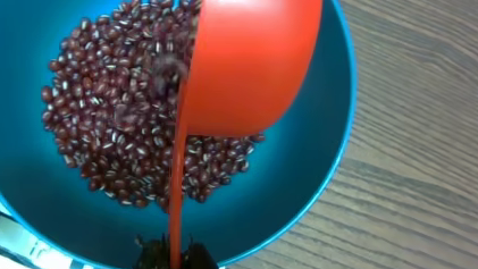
Taking min over x of the image's centre point and the bowl located at (x=6, y=48), which would be picked, the centre or the object? The object
If this photo were flipped top-to-bottom, on which side would the beans located at (x=114, y=117) appear, left or right? Left
